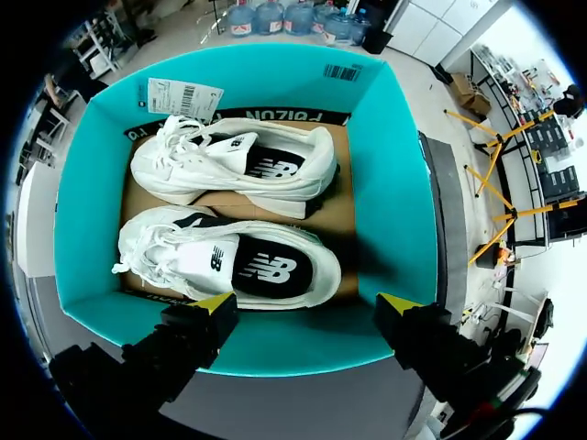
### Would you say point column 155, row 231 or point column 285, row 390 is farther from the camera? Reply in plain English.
Point column 285, row 390 is more distant.

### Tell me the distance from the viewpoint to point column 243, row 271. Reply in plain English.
The depth is 19.2cm.

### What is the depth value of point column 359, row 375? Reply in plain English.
Its depth is about 25.2cm.

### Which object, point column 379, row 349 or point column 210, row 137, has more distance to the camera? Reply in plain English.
Point column 210, row 137.

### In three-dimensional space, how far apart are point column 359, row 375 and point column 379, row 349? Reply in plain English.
Around 22.0cm.

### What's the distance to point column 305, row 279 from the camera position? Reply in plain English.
Its depth is about 20.1cm.

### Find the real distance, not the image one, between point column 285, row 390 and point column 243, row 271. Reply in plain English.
About 23.0cm, straight-line.

